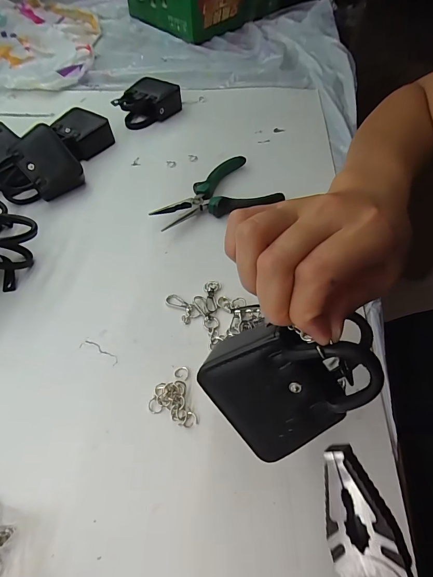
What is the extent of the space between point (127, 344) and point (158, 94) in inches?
15.74

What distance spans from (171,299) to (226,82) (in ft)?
1.58

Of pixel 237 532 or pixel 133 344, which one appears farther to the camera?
pixel 133 344

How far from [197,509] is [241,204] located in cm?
31.1

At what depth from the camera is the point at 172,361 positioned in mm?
301

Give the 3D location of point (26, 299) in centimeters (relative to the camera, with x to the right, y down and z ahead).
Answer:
(-19.7, 1.1, 34.4)

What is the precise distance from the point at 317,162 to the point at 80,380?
1.506 feet

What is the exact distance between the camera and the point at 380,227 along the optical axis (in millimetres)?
155

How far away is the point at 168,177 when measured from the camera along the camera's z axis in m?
0.47

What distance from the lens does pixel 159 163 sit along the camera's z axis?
1.528ft

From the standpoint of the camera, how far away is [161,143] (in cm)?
48.1

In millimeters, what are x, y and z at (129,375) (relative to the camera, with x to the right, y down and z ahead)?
(-77, 77, 294)

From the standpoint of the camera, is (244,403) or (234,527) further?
(234,527)

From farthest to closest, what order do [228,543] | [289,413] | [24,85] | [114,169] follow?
1. [24,85]
2. [114,169]
3. [228,543]
4. [289,413]

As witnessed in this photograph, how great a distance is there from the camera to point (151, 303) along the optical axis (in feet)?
1.10

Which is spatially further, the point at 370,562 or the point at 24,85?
the point at 24,85

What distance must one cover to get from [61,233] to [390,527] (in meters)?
0.41

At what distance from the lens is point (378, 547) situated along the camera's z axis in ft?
0.42

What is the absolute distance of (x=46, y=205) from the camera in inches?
16.93

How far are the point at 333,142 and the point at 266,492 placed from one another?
1.476 feet

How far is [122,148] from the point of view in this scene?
0.49 m

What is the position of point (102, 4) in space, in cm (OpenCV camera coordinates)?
(-26.7, -66.2, 77.3)

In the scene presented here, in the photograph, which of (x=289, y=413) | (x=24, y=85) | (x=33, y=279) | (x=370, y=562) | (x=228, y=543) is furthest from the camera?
(x=24, y=85)
